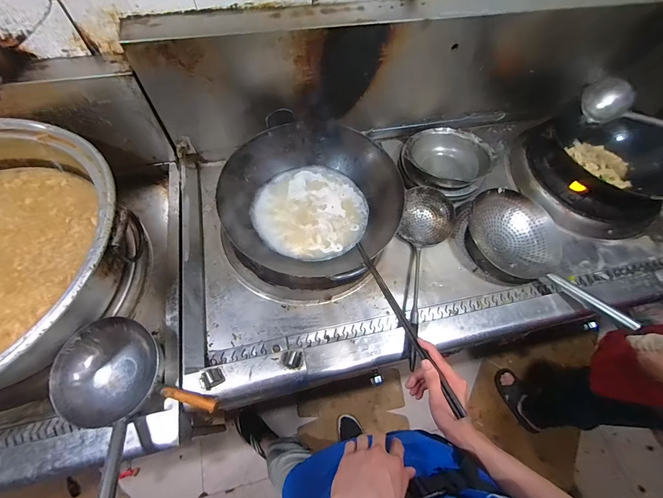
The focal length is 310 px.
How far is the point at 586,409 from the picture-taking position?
1.502m

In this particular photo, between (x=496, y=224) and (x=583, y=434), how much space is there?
4.075 ft

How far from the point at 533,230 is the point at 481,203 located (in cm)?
19.6

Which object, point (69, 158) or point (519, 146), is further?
point (519, 146)

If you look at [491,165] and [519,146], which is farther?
[519,146]

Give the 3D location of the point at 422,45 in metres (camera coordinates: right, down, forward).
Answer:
(0.261, -0.587, 0.884)

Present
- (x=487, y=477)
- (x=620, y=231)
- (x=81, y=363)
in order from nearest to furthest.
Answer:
1. (x=487, y=477)
2. (x=81, y=363)
3. (x=620, y=231)

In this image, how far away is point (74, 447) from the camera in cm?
66.4

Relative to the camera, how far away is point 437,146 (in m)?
1.122

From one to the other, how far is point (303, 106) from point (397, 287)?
2.030ft

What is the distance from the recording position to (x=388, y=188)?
85.2 cm

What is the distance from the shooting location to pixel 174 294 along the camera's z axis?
83.3 cm

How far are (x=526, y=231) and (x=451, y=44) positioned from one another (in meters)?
0.634

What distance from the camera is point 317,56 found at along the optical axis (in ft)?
2.774

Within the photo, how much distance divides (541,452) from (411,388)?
137.8 centimetres

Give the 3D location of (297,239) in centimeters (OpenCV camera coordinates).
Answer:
(-9.4, -2.5, 84.7)

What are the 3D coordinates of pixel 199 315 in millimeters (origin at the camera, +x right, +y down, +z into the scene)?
(-356, 180, 827)

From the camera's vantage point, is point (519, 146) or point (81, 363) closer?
point (81, 363)

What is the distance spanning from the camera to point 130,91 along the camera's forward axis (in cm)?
82.7

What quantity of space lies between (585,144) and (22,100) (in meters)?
1.810

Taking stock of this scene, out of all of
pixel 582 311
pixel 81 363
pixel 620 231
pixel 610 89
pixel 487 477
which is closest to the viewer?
pixel 487 477

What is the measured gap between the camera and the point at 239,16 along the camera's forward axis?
0.782 m

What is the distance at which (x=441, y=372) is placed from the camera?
0.555 m
